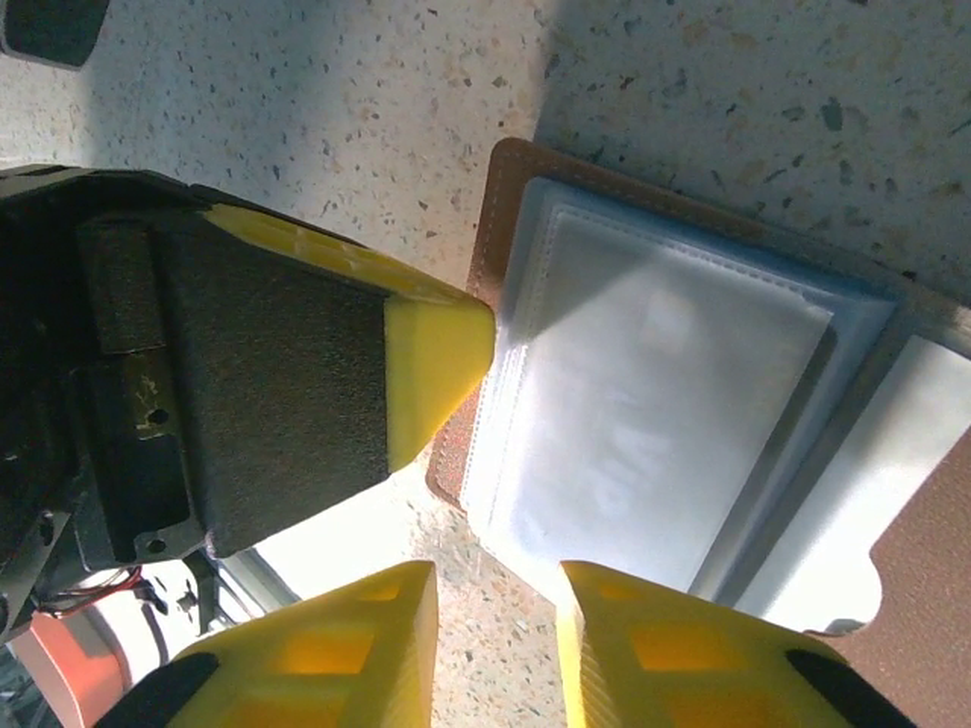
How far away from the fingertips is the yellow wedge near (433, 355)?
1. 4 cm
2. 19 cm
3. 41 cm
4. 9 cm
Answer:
1
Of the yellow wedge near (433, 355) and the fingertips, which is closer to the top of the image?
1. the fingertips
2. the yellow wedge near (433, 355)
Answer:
2
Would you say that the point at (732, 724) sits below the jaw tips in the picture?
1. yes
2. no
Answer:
1
